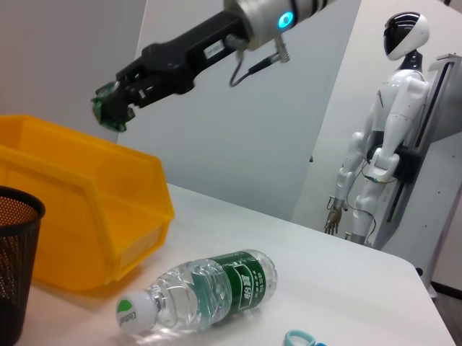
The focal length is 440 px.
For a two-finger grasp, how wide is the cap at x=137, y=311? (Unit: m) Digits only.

0.031

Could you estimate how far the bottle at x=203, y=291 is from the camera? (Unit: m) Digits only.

0.392

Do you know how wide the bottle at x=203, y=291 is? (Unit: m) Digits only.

0.059

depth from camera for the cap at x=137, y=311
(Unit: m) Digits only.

0.354

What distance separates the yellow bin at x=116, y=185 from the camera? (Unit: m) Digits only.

0.514

